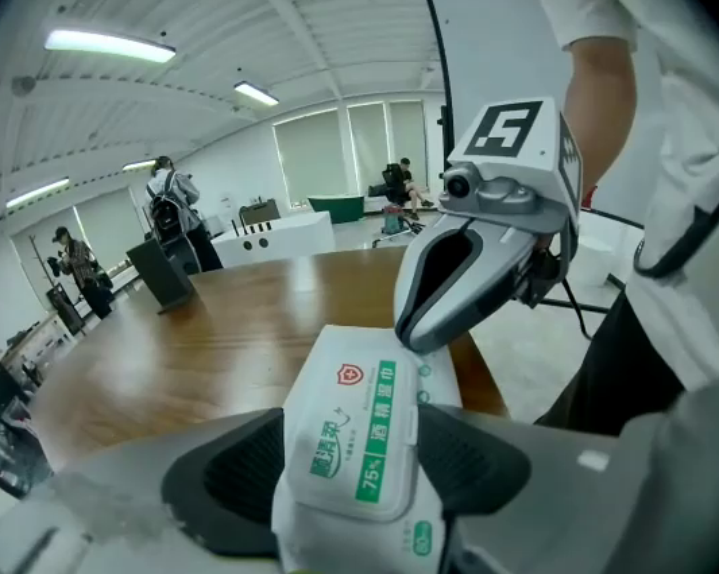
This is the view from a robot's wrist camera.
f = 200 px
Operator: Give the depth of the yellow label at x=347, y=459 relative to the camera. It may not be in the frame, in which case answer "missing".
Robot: missing
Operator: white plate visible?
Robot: Nope
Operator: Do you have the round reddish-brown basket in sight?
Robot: Nope
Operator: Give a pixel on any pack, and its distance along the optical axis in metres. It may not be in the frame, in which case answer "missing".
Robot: x=359, y=446, 0.081 m
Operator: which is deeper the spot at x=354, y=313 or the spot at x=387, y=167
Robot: The spot at x=387, y=167
